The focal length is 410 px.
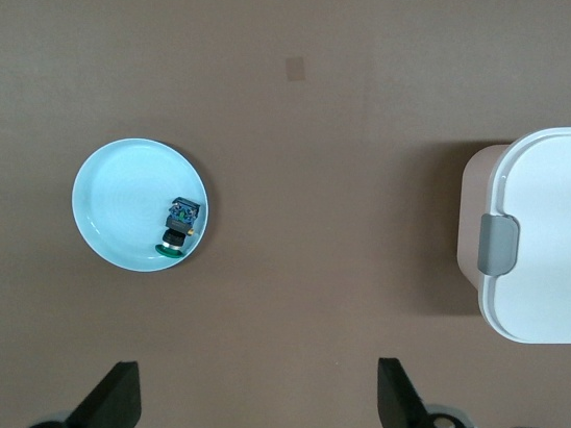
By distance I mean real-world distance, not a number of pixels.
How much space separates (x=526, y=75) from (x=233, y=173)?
1.348 feet

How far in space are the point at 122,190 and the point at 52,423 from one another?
0.487 meters

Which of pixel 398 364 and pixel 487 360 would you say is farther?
pixel 487 360

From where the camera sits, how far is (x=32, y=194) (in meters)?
0.564

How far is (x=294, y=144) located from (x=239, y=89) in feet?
0.338

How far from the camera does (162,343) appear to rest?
610mm

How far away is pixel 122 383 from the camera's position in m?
0.135

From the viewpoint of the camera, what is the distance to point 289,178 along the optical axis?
0.558 m

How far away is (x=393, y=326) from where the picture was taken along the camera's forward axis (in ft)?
1.977

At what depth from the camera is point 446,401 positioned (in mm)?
628

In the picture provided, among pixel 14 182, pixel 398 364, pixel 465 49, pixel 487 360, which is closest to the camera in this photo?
pixel 398 364

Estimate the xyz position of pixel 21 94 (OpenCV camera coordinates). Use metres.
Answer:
(-0.353, -0.161, 0.537)

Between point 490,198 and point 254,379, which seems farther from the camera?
point 254,379

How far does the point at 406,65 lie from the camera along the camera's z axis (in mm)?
526

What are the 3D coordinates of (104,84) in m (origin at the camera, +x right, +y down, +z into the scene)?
(-0.240, -0.172, 0.533)

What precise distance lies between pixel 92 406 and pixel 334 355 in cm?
53.7

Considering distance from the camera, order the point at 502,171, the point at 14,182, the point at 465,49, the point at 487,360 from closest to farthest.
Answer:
the point at 502,171 → the point at 465,49 → the point at 14,182 → the point at 487,360

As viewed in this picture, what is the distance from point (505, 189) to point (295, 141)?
0.865 ft

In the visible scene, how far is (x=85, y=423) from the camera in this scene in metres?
0.114

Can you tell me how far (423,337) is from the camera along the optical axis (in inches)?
23.88

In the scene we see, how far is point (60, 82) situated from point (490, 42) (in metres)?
0.567

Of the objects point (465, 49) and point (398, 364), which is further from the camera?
point (465, 49)

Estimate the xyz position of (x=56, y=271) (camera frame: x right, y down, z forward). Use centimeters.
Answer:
(-33.4, 8.4, 58.7)
